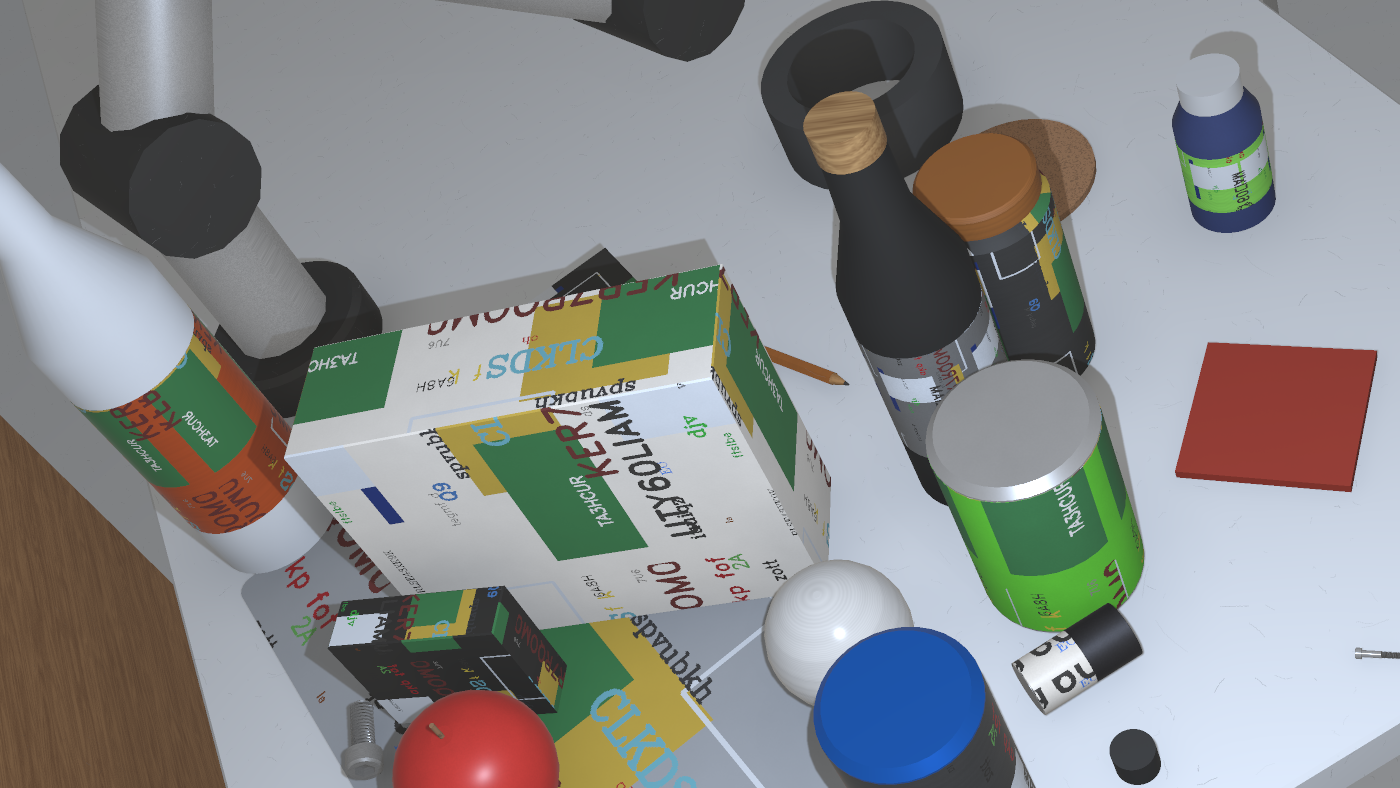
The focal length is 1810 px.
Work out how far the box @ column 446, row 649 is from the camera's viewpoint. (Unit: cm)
84.0 centimeters
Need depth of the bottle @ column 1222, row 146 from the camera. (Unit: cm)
87.3 centimeters
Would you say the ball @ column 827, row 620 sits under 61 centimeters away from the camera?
no
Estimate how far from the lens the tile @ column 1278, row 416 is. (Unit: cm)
83.3 centimeters
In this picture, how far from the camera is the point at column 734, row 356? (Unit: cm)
78.6 centimeters
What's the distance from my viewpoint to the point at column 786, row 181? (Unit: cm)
106.3 centimeters
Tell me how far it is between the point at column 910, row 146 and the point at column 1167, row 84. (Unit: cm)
14.5 centimeters
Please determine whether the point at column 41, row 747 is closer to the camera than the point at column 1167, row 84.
no
